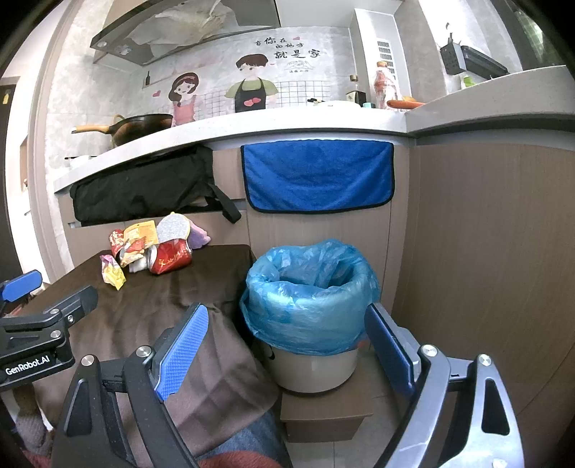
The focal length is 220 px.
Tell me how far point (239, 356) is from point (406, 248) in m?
0.474

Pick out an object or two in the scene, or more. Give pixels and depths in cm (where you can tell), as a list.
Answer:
- wood-panelled cabinet wall (486, 252)
- blue liner (309, 287): 35.4 cm
- low brown stand (323, 413): 38.3 cm

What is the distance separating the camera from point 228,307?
0.366m

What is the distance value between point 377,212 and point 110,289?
662 mm

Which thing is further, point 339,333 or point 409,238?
point 409,238

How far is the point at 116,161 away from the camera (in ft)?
1.632

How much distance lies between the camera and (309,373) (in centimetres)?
39.3

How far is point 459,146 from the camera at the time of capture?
0.894ft

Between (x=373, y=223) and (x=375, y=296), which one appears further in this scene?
(x=373, y=223)

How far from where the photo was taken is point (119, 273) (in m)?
0.385

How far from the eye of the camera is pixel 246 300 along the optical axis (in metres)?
0.419

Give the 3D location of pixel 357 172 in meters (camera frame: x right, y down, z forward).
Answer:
(0.166, -0.168, 0.483)

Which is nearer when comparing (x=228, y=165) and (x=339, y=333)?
(x=339, y=333)

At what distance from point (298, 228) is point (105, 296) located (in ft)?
1.589

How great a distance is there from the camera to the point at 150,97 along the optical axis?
0.925 metres

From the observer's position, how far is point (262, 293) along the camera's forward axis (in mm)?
354

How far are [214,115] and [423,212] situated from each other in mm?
1053

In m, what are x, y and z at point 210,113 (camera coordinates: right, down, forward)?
(-0.395, -0.681, 0.965)
